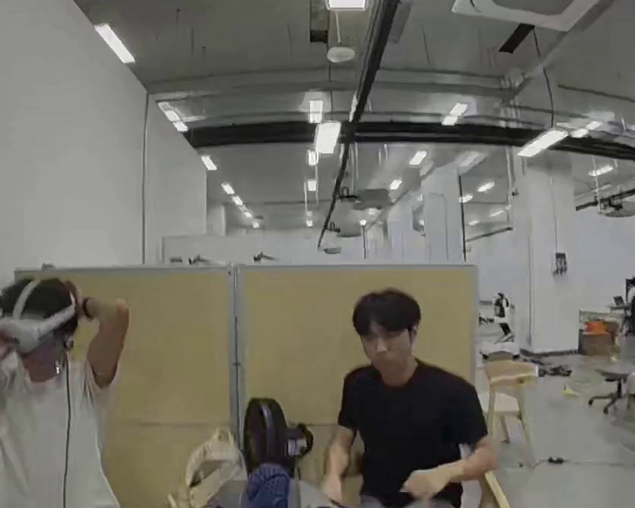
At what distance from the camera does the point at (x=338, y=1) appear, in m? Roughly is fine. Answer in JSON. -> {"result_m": 2.9}
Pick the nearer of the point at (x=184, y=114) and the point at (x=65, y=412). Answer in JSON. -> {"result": "point at (x=65, y=412)"}
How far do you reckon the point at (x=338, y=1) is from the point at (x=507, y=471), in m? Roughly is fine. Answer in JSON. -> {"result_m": 3.6}
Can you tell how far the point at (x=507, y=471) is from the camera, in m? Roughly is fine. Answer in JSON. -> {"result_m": 2.7}
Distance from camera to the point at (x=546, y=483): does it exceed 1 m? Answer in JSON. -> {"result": true}
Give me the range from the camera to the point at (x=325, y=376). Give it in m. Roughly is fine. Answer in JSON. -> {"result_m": 1.7}
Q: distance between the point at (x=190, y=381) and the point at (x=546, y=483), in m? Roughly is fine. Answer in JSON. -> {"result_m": 2.4}
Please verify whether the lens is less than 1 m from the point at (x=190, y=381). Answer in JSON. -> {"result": false}
